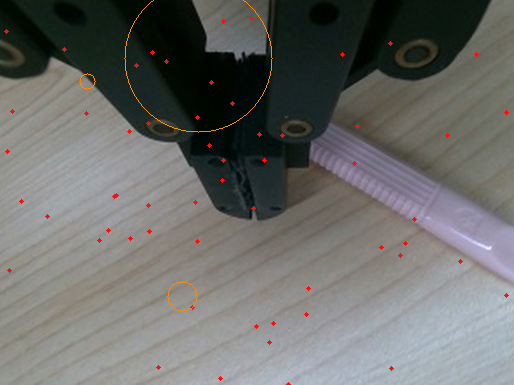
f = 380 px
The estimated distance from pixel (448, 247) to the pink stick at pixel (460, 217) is 0.8 centimetres.
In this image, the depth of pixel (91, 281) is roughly 12.0 centimetres.
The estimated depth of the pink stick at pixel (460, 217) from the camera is 9.3 centimetres.
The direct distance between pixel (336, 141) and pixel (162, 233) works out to 5.8 centimetres.
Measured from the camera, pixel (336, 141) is 10.4 centimetres away.
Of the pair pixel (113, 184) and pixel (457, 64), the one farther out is pixel (113, 184).
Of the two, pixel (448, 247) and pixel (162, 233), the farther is pixel (162, 233).
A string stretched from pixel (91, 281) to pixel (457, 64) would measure 12.6 centimetres.
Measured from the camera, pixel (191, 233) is 11.4 centimetres away.
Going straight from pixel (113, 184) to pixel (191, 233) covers 3.2 centimetres.
